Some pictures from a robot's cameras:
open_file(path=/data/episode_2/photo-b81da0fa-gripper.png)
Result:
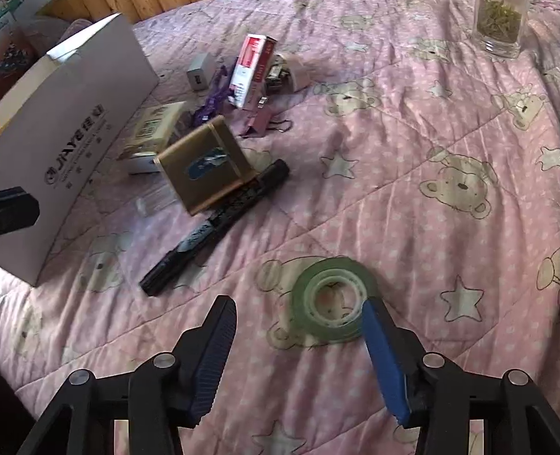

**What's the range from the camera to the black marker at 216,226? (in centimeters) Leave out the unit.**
19.9

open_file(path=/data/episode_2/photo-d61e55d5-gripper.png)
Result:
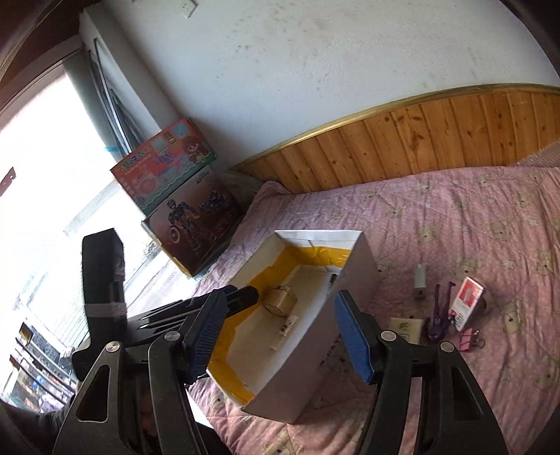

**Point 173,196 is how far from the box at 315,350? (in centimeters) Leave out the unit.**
84.7

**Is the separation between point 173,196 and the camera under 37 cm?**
No.

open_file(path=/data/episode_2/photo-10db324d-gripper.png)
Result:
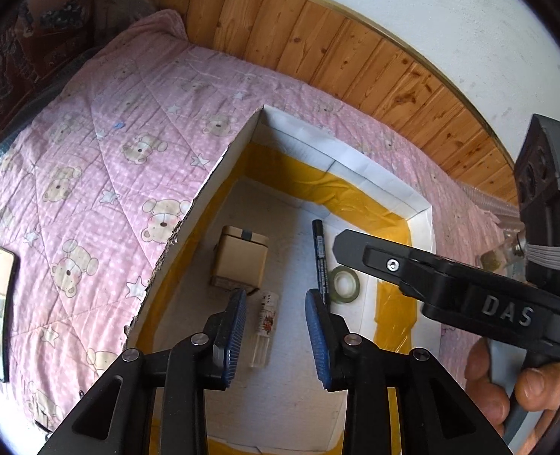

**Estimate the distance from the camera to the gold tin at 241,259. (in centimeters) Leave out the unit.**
20.3

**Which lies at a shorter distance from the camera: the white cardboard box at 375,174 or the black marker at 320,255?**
white cardboard box

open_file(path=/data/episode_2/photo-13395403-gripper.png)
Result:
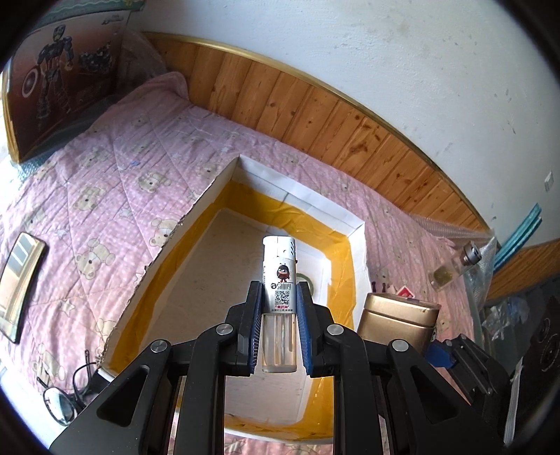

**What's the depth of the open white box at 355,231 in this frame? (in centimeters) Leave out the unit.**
33.2

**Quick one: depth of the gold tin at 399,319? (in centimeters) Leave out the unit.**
9.5

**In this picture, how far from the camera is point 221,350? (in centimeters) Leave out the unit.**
7.0

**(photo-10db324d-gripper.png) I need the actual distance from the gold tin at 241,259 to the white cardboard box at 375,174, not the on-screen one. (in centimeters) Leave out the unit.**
15.9

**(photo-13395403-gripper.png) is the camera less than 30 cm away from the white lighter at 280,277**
Yes.

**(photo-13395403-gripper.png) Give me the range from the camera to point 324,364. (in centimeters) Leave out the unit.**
6.6

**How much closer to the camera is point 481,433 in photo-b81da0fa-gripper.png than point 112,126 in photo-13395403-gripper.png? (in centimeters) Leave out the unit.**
27.6

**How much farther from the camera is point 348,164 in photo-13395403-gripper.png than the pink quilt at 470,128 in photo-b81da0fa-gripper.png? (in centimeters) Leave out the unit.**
45.5

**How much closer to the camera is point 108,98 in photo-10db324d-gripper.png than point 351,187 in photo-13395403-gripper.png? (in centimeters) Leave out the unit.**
35.3

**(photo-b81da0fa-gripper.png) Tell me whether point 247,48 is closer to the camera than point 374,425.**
No.

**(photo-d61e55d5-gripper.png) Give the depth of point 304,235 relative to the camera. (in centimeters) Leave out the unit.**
42.1

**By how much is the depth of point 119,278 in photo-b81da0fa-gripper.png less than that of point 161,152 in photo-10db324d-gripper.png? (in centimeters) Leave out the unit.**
6.6

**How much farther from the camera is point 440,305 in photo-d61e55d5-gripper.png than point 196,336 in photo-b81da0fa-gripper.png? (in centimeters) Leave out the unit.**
16.3

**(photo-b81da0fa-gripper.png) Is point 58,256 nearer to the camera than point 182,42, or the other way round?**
point 58,256

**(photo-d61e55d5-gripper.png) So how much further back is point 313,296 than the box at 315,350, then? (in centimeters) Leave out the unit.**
18.9

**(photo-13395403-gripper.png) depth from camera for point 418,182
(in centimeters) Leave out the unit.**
63.1

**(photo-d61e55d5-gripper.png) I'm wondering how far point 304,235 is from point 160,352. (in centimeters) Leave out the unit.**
37.3

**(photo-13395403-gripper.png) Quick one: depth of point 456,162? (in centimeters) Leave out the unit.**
53.4

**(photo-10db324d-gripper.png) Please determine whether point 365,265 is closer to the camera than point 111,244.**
Yes.

